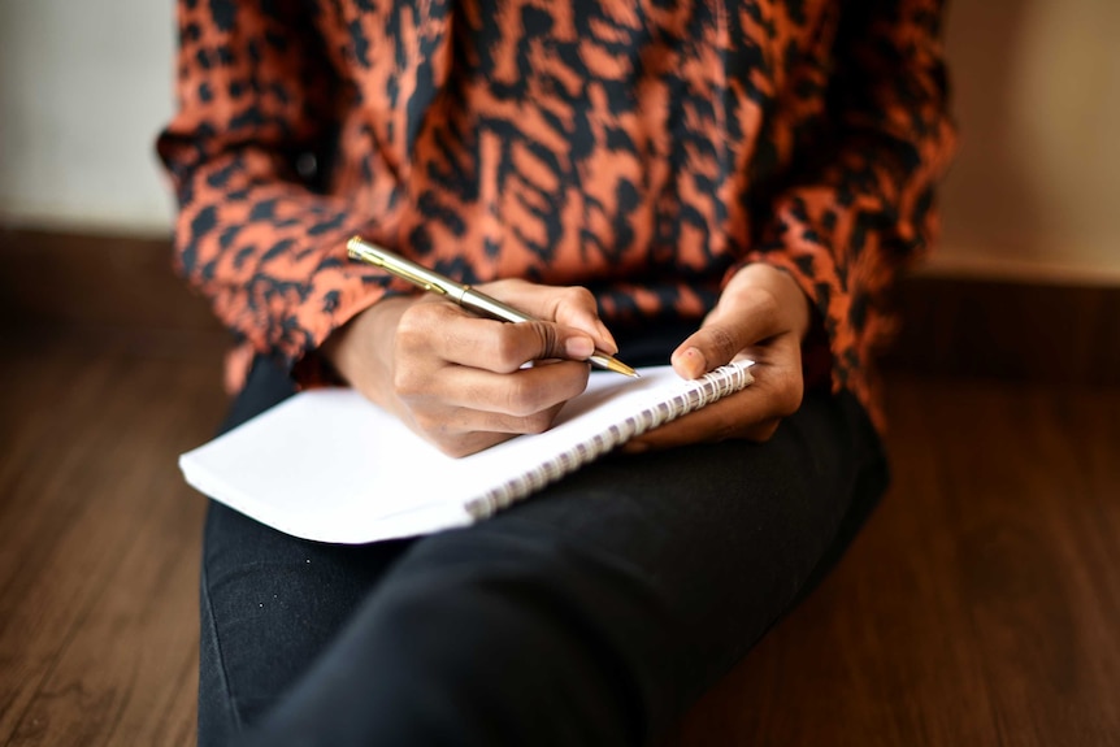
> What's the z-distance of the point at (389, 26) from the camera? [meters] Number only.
0.692
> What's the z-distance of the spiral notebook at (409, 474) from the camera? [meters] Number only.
0.601
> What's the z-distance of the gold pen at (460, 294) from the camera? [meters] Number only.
0.609
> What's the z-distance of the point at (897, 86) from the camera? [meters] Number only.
0.751
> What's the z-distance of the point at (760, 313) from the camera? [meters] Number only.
0.625
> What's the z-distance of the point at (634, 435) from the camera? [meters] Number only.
0.579
